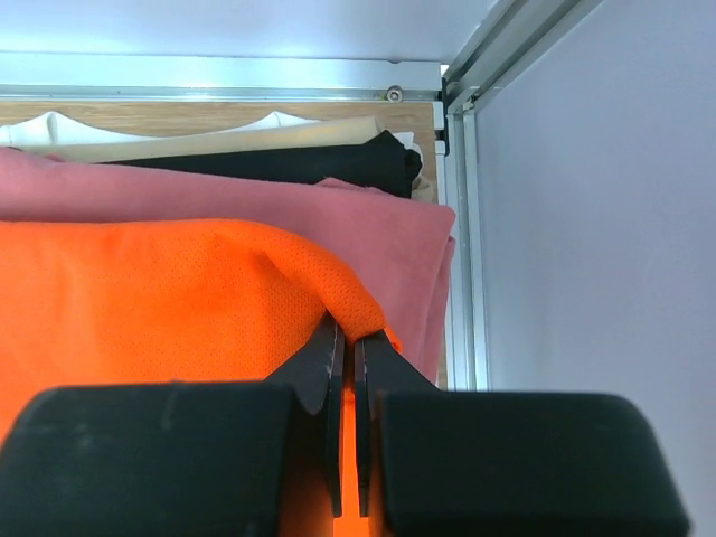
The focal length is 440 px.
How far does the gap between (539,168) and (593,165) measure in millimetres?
47

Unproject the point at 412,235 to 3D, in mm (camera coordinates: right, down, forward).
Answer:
(27, -17, 223)

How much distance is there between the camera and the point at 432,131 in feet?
1.045

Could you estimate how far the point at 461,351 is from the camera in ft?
1.080

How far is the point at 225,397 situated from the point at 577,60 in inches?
9.89

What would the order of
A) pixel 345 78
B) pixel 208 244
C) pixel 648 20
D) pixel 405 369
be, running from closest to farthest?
pixel 405 369, pixel 208 244, pixel 648 20, pixel 345 78

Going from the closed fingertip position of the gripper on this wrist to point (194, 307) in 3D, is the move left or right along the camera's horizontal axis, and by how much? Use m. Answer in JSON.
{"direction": "left", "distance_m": 0.054}

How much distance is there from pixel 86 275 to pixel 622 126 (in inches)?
8.96

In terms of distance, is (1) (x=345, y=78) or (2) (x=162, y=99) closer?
(2) (x=162, y=99)

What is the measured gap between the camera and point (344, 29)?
0.936ft

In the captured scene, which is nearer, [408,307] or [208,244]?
[208,244]

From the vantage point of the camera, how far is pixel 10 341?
6.46 inches

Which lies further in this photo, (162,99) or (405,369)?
(162,99)

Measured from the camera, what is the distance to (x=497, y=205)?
0.312 m

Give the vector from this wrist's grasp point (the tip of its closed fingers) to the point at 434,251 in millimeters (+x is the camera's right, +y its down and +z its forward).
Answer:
(41, -27, 75)

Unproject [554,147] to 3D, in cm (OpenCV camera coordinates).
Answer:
(10.9, -6.8, 24.5)

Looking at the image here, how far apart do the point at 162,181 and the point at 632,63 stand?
219 millimetres

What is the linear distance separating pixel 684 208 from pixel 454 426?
180 mm

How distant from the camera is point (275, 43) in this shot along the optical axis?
29.6 cm

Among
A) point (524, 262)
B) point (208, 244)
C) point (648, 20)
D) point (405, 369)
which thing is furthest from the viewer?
point (524, 262)

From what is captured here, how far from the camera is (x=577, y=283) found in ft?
0.754

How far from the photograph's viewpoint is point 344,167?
243mm

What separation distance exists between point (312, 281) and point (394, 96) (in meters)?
0.237

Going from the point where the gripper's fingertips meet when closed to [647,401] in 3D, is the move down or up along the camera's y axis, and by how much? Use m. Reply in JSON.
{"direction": "down", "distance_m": 0.039}

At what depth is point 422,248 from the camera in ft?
0.734

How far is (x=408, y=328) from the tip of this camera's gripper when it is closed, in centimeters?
7.5

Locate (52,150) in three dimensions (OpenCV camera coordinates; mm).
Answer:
(-179, -68, 252)
